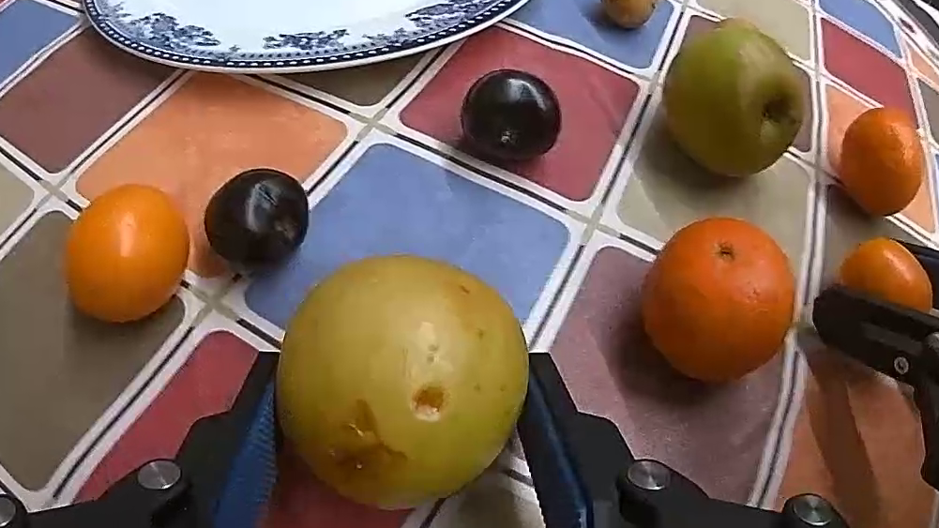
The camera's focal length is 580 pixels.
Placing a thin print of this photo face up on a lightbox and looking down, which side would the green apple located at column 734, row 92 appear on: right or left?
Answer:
right
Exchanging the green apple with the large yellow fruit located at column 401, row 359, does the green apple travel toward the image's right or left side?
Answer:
left
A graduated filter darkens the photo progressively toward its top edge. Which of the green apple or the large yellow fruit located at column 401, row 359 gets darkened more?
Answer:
the green apple
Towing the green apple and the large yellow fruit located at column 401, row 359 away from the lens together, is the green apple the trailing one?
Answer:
no
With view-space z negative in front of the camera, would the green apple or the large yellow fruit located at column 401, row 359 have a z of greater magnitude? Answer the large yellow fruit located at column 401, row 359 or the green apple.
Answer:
the green apple
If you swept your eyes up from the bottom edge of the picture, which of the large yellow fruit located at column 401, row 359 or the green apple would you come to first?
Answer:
the large yellow fruit
